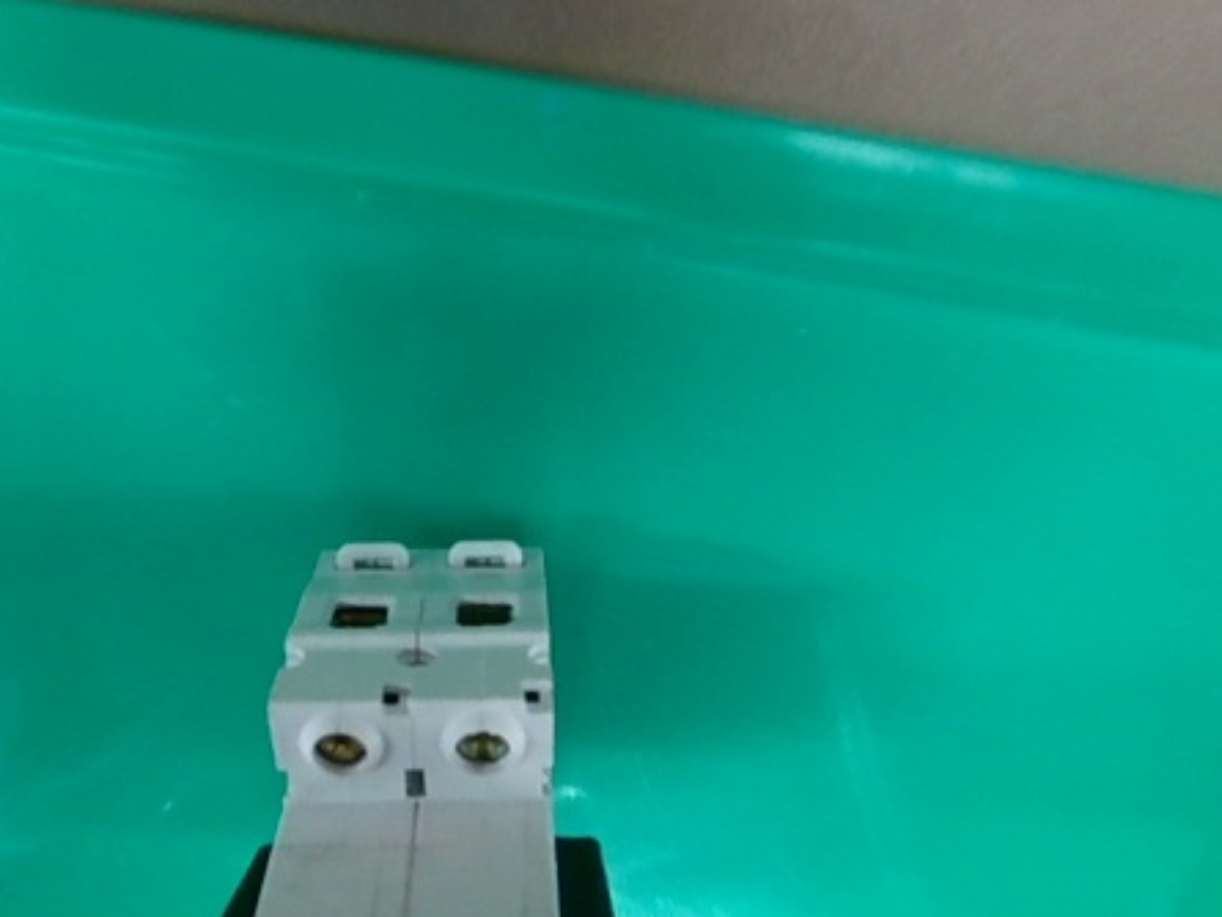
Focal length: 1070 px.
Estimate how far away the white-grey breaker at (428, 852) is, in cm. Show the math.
Physical size ≈ 3.5 cm
Opposite edges: (273, 852), (553, 852)
Size in the image = 553 − 273 = 280 px
Depth = focal length × physical size ÷ size in the image = 1070 × 3.5 ÷ 280 = 13.4 cm
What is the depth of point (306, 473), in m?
0.18
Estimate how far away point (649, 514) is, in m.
0.18
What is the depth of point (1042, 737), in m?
0.19
